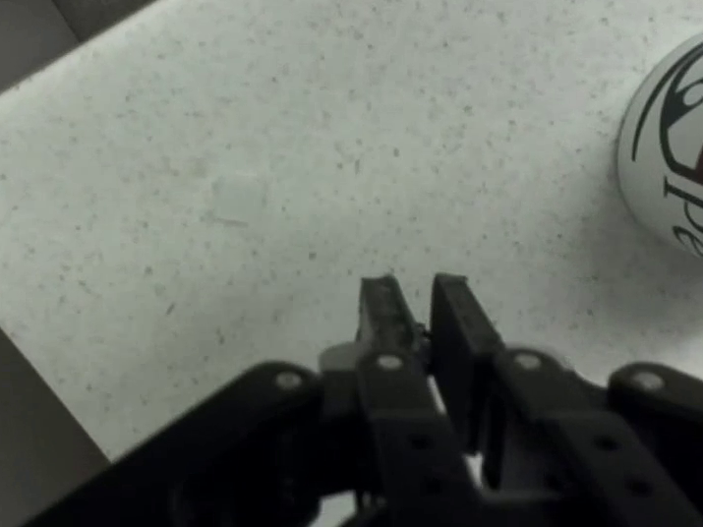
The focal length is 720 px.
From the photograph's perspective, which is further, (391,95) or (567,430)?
(391,95)

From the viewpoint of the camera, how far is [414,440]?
0.100 metres

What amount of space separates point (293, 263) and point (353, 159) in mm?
42

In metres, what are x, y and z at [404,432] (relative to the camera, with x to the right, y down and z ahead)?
(0.007, 0.023, 0.102)

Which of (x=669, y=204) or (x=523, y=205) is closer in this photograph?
(x=669, y=204)

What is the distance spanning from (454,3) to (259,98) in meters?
0.069

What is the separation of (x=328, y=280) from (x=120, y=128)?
0.293 ft

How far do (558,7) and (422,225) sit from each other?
0.083 meters

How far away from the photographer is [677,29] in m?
0.251

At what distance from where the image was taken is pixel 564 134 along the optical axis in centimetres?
25.6

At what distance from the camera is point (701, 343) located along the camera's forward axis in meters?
0.305

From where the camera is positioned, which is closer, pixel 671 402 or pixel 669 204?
pixel 671 402

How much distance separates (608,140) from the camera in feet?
0.854

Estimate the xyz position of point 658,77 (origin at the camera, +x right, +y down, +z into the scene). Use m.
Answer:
(0.101, -0.062, 0.249)

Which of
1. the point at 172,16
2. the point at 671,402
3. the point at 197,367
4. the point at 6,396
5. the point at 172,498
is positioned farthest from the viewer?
the point at 6,396

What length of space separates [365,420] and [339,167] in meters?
0.144

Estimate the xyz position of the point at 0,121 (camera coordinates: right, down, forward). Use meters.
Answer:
(-0.110, -0.045, 0.216)

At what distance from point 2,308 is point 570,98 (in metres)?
0.207

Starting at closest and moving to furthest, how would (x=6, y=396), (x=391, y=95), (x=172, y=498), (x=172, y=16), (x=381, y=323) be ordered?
1. (x=172, y=498)
2. (x=381, y=323)
3. (x=172, y=16)
4. (x=391, y=95)
5. (x=6, y=396)

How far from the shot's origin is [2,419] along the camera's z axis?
0.345 meters

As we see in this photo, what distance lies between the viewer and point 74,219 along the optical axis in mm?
232

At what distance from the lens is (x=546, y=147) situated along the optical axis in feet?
0.841

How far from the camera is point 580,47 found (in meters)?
0.245
